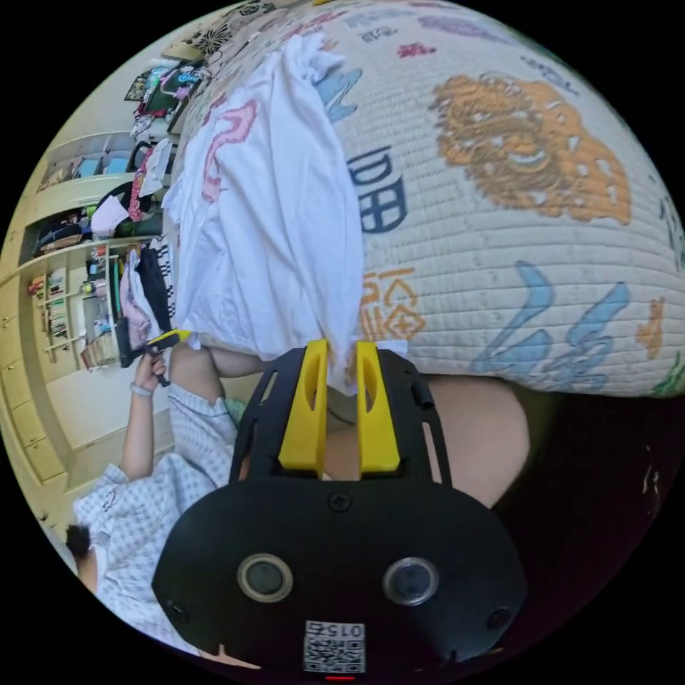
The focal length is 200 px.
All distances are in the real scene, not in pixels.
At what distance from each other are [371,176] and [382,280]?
0.330ft

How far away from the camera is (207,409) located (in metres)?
0.413

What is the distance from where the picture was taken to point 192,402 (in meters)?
0.413

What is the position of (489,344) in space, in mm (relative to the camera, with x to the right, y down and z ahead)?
(111, -3, 131)

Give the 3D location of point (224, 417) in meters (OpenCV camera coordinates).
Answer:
(-0.294, 0.167, 0.424)

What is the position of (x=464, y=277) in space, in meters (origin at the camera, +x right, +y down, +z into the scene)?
(0.087, -0.052, 0.127)

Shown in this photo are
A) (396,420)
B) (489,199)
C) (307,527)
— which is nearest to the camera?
(307,527)

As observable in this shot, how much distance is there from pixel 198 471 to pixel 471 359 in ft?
1.469

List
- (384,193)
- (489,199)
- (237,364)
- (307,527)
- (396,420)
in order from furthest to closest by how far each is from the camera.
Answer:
(237,364), (384,193), (489,199), (396,420), (307,527)

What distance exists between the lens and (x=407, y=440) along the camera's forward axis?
66 millimetres

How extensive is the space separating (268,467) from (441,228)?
17.7 cm

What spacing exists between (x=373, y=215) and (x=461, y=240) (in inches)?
3.06

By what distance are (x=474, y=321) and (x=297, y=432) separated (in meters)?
0.139

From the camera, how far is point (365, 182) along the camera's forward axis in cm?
14.8

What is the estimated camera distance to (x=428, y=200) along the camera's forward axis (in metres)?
0.126

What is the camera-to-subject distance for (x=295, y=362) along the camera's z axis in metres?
0.101

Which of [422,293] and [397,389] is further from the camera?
[422,293]

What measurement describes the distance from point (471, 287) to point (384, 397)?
108 mm

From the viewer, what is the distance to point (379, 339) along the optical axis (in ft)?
0.607

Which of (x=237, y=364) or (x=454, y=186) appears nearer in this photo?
(x=454, y=186)

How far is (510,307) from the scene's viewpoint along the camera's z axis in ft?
0.371

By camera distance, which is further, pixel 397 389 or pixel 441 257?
pixel 441 257

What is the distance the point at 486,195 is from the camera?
0.100m
